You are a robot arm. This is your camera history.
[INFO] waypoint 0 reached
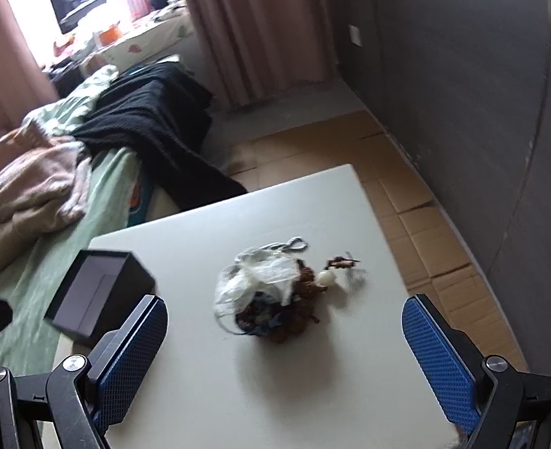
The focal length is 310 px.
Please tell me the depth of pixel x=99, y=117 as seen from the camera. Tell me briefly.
Somewhere near 30.2 inches.
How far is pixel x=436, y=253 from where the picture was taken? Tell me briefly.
Around 29.9 inches.
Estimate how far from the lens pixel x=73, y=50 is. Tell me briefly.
I'd estimate 69.1 inches.
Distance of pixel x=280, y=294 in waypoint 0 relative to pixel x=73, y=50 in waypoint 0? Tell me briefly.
Straight line: 102.1 inches.
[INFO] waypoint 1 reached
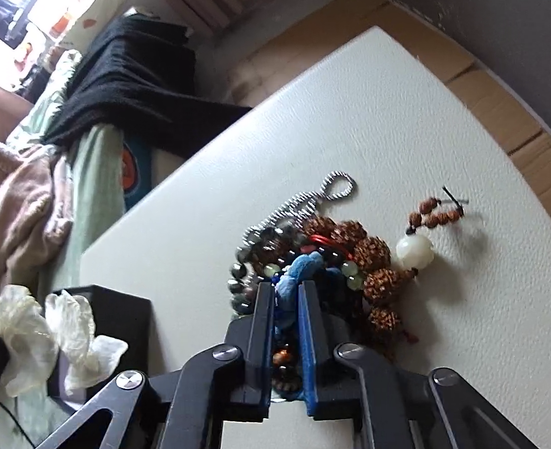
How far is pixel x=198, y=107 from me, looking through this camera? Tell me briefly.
That's 29.8 inches.
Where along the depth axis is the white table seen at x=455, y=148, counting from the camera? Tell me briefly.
About 5.7 inches from the camera.
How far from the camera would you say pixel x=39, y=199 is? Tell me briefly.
About 17.5 inches.
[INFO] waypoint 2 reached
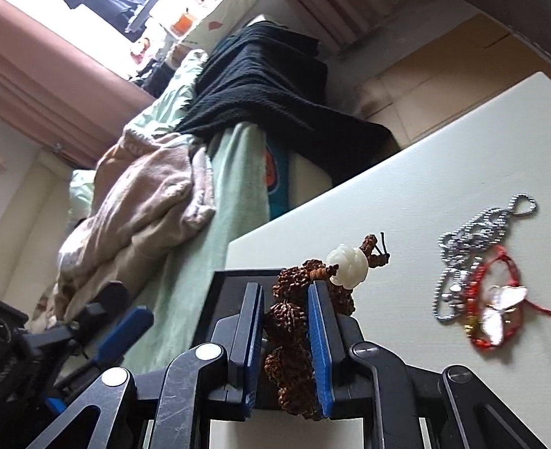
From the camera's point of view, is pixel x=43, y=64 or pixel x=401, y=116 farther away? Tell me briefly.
pixel x=43, y=64
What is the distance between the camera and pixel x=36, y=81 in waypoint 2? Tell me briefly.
I'd estimate 56.0 inches.
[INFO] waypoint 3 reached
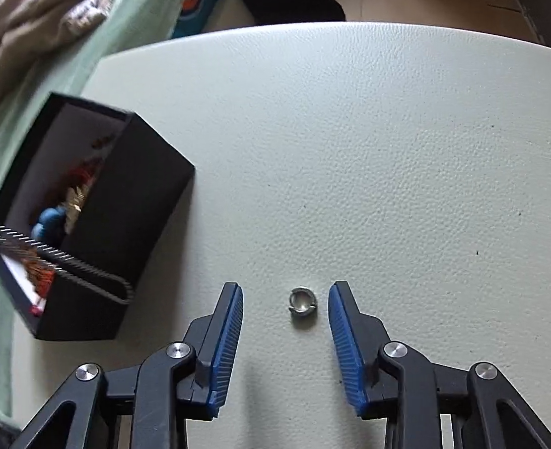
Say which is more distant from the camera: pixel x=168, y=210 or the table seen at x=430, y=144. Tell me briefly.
Pixel x=168, y=210 is further.
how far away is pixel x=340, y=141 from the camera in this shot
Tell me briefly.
It's about 5.9 inches away.
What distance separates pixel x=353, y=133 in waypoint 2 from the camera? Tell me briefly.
Roughly 32.7 inches.
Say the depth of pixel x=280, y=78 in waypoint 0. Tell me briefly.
The camera is 61.5 inches from pixel x=280, y=78 in waypoint 0.
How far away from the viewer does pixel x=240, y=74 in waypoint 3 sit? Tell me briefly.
Roughly 7.1 inches from the viewpoint.
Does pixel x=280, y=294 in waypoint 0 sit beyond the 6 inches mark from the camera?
yes
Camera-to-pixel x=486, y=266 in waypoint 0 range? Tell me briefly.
It's about 25.5 inches away.
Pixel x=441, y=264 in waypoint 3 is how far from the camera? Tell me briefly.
4.8 inches.
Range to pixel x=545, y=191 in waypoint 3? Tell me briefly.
The camera is 4.3 inches from pixel x=545, y=191 in waypoint 3.
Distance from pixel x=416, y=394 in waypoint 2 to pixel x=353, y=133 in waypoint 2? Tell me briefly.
They're about 33.2 inches apart.
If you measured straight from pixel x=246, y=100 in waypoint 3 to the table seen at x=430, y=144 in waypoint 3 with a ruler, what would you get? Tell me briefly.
About 4.2 inches, straight-line.
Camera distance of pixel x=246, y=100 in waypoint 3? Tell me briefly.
It's roughly 6.8 inches from the lens.
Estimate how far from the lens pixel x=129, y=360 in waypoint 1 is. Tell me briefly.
That's 8.4 inches.
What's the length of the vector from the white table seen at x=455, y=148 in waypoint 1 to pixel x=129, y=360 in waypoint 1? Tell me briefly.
Looks like 10.7 inches.
